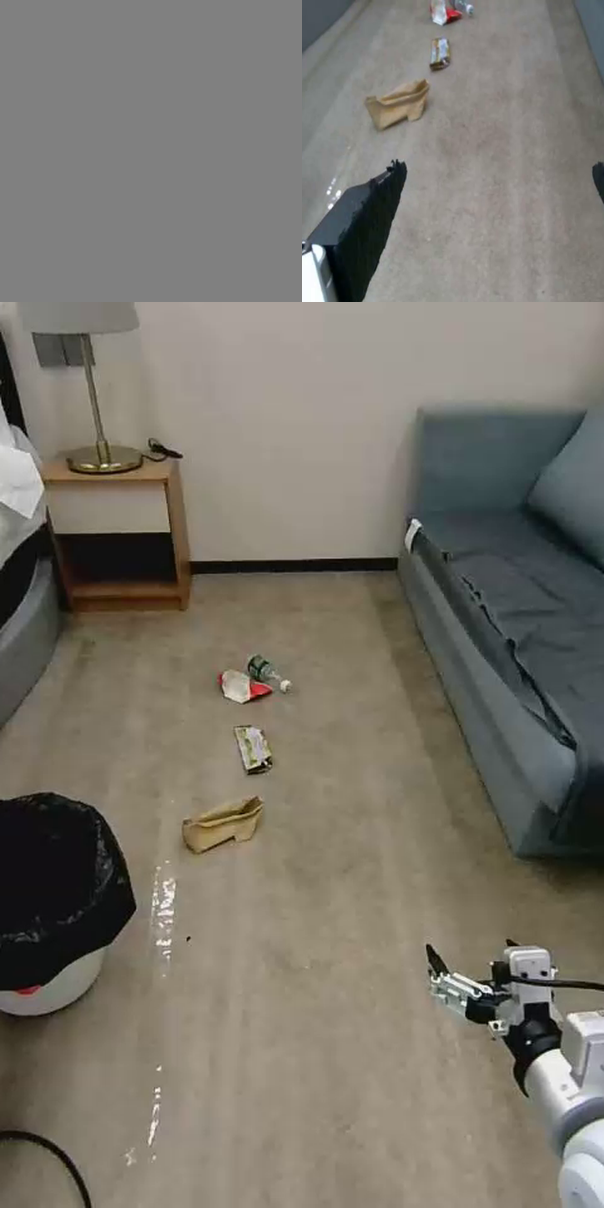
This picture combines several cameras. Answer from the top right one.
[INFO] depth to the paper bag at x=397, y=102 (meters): 0.679
